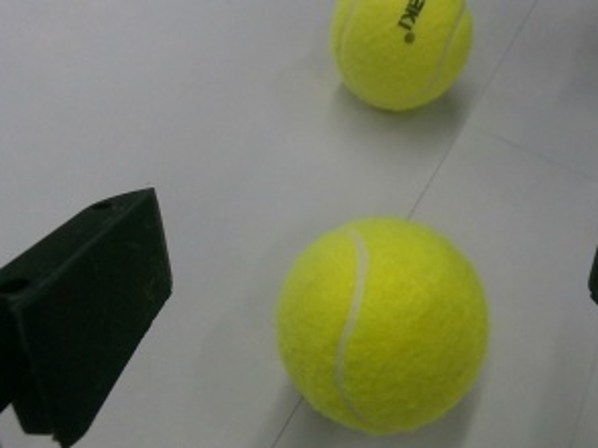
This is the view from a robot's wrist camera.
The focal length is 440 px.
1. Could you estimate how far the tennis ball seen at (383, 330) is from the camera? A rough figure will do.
0.11 metres
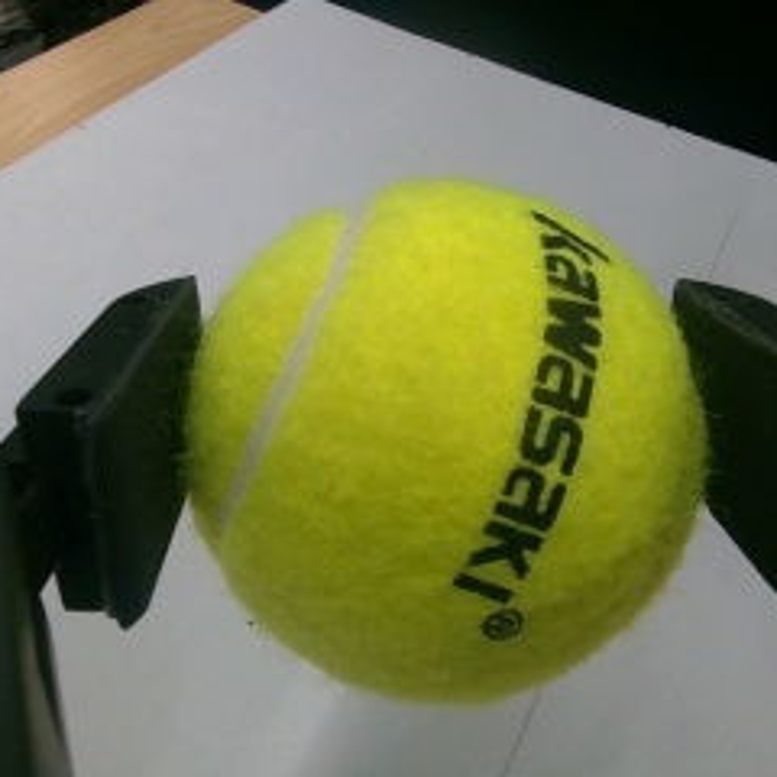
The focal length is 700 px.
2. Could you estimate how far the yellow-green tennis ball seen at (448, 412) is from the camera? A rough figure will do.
0.07 metres
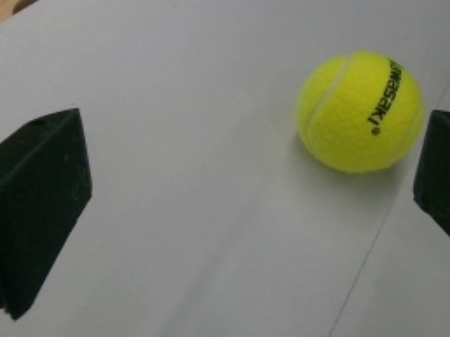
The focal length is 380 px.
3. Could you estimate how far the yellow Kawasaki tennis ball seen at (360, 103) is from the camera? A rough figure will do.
0.18 metres
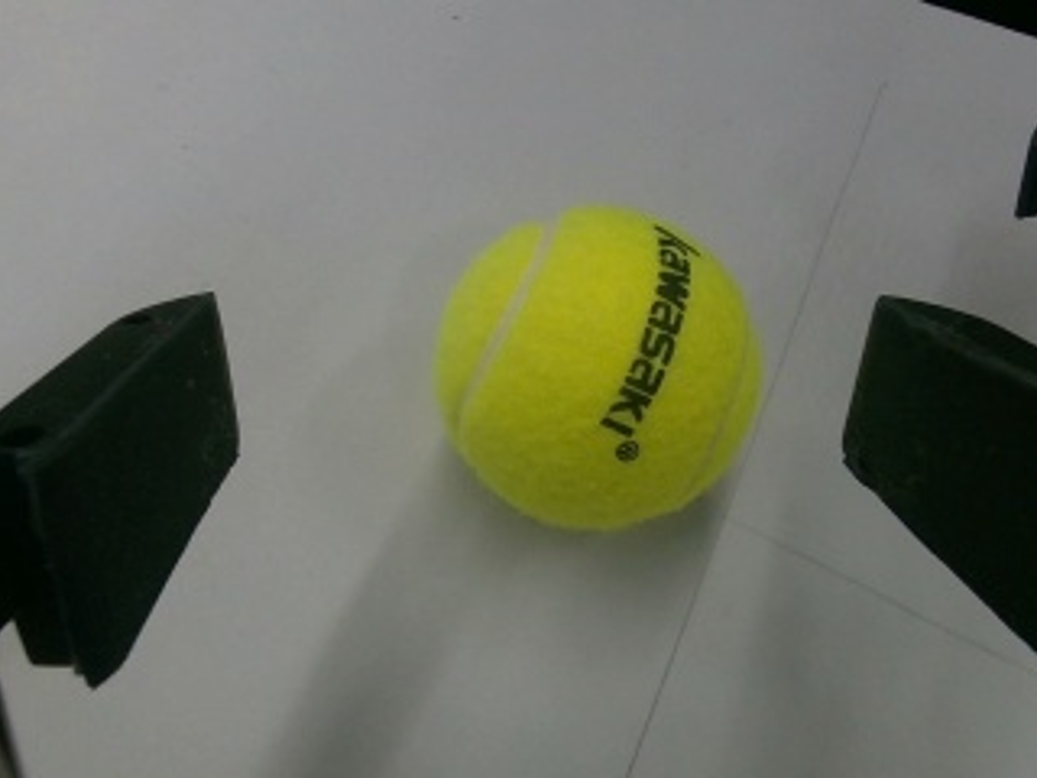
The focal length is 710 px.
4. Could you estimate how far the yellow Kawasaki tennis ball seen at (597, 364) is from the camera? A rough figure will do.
0.12 metres
